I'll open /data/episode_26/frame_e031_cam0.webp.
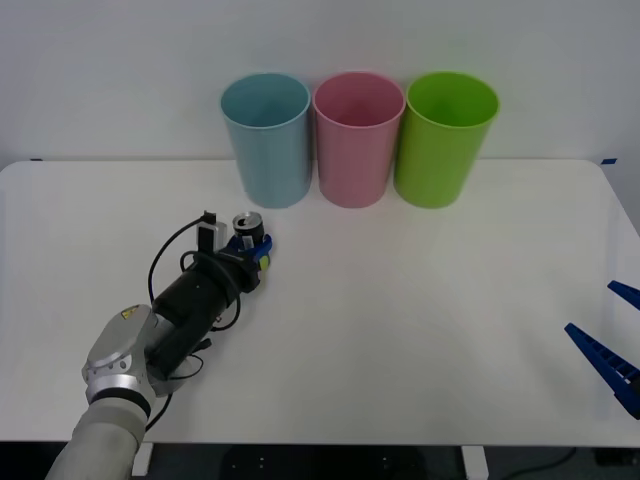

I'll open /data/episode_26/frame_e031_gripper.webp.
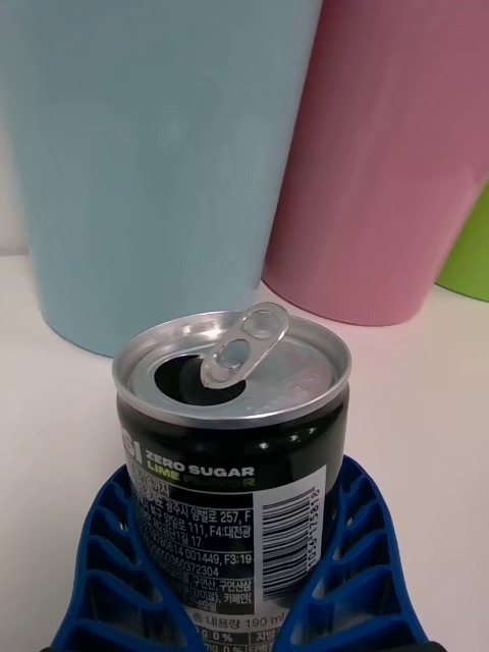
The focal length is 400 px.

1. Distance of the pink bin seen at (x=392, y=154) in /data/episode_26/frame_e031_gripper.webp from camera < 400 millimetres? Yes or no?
yes
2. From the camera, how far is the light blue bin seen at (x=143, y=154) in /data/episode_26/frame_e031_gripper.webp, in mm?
169 millimetres
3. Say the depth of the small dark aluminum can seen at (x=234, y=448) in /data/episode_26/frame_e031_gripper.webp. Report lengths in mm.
88 millimetres
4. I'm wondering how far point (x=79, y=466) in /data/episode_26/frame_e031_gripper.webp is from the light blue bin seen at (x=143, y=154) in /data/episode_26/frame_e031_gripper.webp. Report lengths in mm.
141 millimetres
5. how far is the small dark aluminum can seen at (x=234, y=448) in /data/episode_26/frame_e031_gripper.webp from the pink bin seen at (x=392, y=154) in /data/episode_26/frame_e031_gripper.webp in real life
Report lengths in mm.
213 millimetres
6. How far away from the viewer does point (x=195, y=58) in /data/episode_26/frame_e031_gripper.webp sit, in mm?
150 millimetres
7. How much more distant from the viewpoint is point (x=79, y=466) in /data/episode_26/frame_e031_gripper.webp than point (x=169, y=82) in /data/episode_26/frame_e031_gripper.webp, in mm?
27 millimetres
